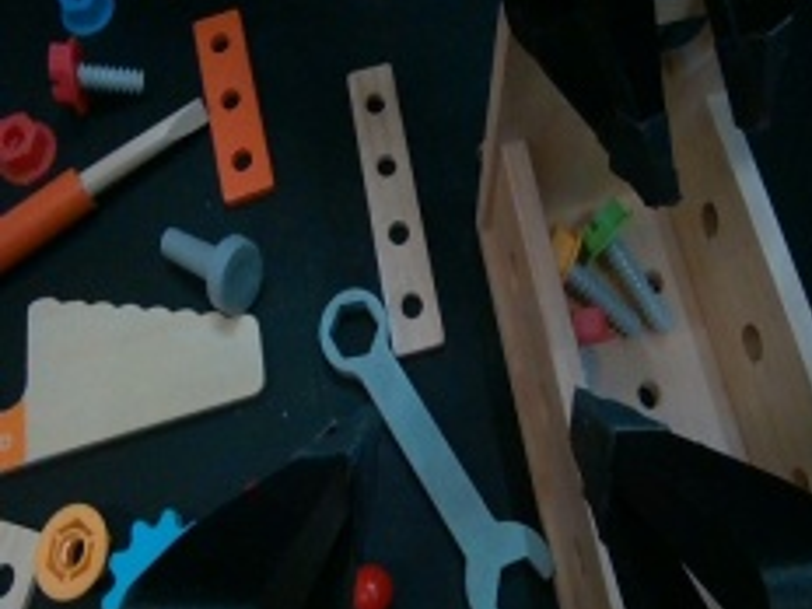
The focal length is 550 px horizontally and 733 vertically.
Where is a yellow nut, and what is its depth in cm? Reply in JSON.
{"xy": [71, 547], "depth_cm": 26.7}
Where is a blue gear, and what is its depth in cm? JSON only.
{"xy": [145, 540], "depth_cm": 26.3}
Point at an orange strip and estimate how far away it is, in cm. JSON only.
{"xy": [250, 162], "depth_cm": 33.3}
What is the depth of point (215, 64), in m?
0.35
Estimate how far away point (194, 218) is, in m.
0.32
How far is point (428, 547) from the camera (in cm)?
27.2
